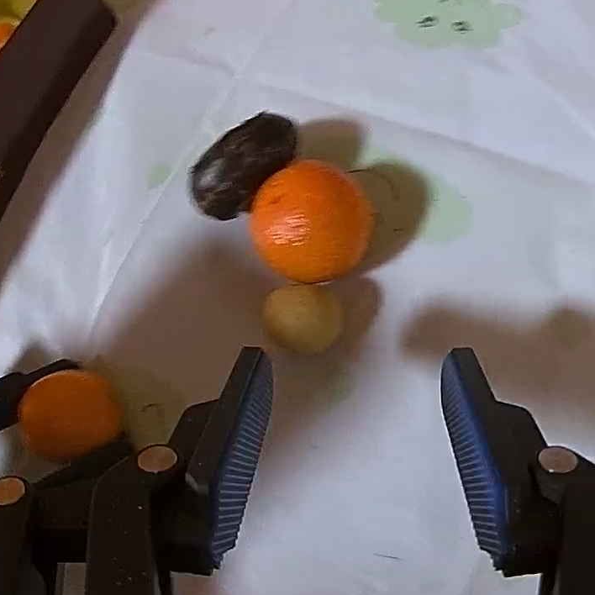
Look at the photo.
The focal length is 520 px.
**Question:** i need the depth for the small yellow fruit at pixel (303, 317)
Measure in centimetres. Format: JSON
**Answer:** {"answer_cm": 16}

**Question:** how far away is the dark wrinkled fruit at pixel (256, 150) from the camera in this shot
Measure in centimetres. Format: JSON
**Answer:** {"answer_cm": 17}

